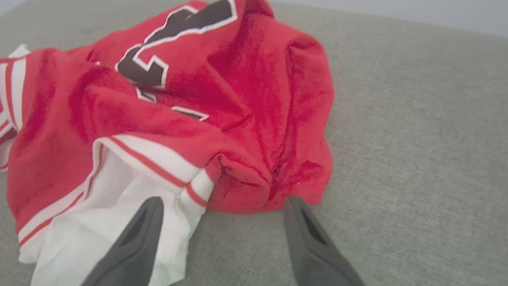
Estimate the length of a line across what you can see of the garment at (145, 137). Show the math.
Actual span: about 21.1 cm
Edge pixels: (7, 197), (326, 60)
Apparent span = sqrt((326 - 7)^2 + (197 - 60)^2) = 347 px
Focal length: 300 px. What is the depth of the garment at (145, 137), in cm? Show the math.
Depth = focal length * actual span / apparent span = 300 * 21.1 / 347 = 18.2 cm
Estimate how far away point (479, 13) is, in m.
0.39
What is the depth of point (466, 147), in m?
0.19
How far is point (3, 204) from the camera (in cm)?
22.5
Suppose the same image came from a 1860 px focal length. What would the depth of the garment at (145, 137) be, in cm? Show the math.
Depth = focal length * actual span / apparent span = 1860 * 21.1 / 347 = 113.1 cm
